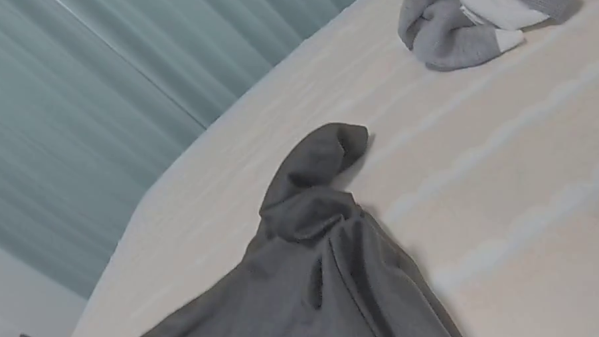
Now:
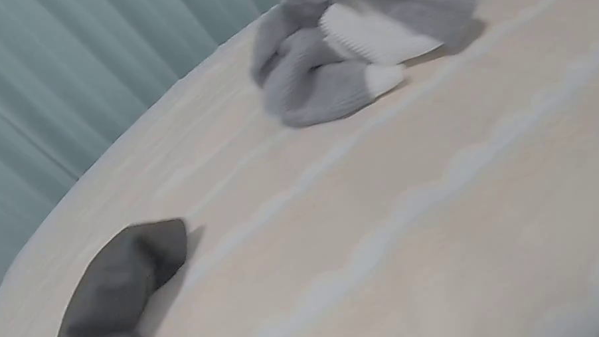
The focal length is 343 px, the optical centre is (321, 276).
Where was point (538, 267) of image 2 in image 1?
[596, 137]
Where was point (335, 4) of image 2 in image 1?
out of view
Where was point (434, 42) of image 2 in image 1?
[544, 15]
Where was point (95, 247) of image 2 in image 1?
[260, 162]
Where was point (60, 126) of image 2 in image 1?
[191, 80]
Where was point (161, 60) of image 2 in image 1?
[286, 25]
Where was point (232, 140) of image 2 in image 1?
[387, 81]
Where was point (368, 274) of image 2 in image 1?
[499, 145]
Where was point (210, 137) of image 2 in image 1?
[365, 80]
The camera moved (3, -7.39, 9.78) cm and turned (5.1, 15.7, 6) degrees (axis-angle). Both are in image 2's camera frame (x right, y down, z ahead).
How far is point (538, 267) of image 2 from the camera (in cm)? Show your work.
Same point in image 1: (596, 137)
Lens distortion: too large to triangulate
Estimated depth ~ 9.8 cm
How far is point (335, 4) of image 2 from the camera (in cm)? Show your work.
Same point in image 1: out of view, so can't triangulate
Estimated depth ~ 21.7 cm
